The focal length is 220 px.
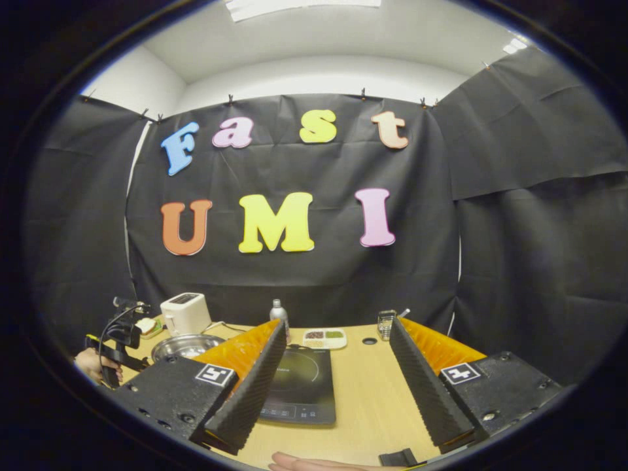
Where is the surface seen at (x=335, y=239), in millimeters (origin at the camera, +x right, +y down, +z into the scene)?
(102, 22, 976)

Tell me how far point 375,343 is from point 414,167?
3.134ft

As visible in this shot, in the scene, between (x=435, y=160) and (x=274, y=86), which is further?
(x=274, y=86)

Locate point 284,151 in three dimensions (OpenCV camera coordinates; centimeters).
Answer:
(-16.3, -50.4, 103.2)

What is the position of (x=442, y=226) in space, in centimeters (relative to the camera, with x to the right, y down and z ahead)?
(63.8, -5.8, 91.2)

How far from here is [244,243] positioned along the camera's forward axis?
0.978m

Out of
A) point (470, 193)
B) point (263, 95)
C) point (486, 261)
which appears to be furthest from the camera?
point (263, 95)

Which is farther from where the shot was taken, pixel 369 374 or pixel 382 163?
pixel 382 163

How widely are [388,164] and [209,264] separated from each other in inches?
42.37

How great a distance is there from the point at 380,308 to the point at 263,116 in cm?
136.8

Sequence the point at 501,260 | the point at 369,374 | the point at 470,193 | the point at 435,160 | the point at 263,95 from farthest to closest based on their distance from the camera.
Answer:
the point at 263,95 → the point at 435,160 → the point at 470,193 → the point at 501,260 → the point at 369,374

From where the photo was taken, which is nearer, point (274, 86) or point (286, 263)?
point (286, 263)

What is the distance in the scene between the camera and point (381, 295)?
3.061 ft

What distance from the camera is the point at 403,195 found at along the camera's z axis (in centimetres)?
94.7

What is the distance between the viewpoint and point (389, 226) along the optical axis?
37.25 inches

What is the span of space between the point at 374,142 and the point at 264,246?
850 millimetres

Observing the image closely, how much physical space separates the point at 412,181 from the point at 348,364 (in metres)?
0.963

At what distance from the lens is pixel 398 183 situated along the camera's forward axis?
37.56 inches

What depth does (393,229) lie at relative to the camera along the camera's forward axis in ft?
3.112

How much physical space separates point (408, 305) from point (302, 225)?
0.686 meters

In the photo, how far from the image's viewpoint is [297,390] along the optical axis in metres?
0.362

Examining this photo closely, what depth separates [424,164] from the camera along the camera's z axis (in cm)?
96.7

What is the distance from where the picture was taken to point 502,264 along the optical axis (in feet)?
1.946
